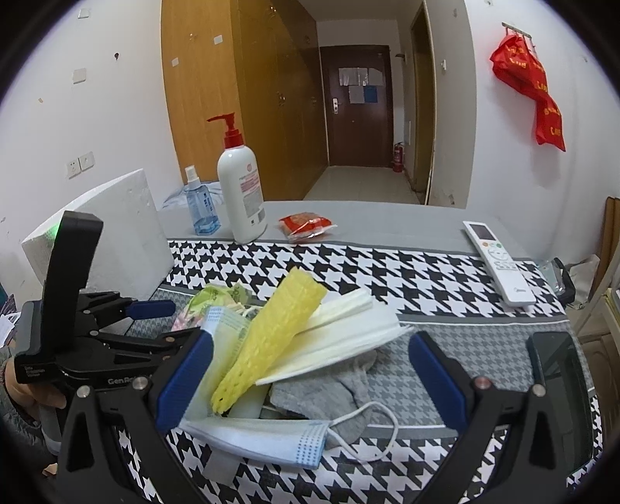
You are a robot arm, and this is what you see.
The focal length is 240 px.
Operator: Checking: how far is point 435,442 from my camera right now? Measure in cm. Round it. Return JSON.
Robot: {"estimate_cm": 12}
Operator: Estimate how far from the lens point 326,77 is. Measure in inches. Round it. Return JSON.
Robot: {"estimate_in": 108}
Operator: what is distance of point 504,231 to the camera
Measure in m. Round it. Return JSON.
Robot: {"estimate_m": 0.33}
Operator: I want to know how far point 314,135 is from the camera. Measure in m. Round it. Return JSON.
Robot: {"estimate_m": 2.71}
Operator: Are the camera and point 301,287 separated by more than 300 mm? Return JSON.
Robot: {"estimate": false}
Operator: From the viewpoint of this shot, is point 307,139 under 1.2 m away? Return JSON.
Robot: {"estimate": false}
